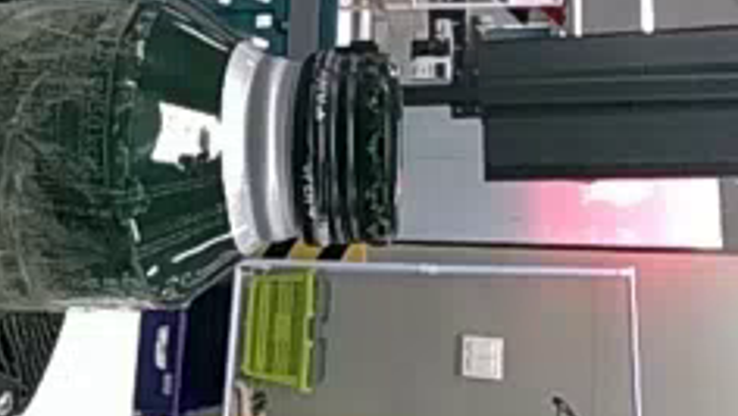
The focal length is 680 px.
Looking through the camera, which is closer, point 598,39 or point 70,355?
point 70,355

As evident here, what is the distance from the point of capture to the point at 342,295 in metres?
2.302

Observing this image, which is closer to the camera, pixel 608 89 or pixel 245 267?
pixel 608 89

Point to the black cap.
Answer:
[348, 148]

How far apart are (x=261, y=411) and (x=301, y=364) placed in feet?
0.885

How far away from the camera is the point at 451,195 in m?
2.304

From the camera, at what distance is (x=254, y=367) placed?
1971mm

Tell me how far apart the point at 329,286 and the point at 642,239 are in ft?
3.297

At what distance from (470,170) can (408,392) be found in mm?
748

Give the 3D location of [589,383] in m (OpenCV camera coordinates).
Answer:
(0.650, 0.520, 2.123)

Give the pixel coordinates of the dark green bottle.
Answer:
(1, 101)

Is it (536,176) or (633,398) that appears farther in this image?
(633,398)

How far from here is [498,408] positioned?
2153 mm

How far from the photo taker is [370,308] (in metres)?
2.274

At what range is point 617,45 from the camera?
1.548 meters

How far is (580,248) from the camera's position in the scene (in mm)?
2232

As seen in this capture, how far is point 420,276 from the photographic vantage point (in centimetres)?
225.9

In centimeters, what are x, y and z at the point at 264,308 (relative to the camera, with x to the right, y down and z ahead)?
(-31.1, 29.1, 199.3)

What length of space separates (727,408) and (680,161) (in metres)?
0.899
